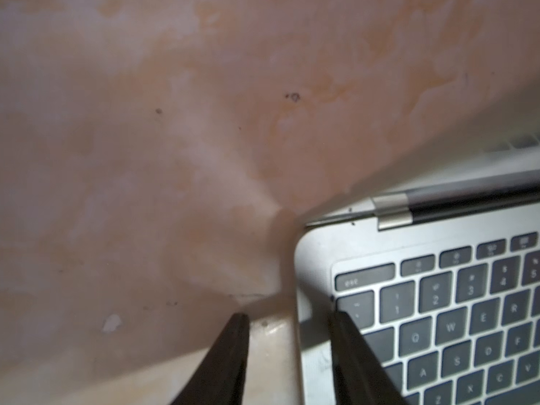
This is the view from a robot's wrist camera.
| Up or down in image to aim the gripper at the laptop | Up. |
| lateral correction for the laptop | 83mm right. |
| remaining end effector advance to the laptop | 21mm. |
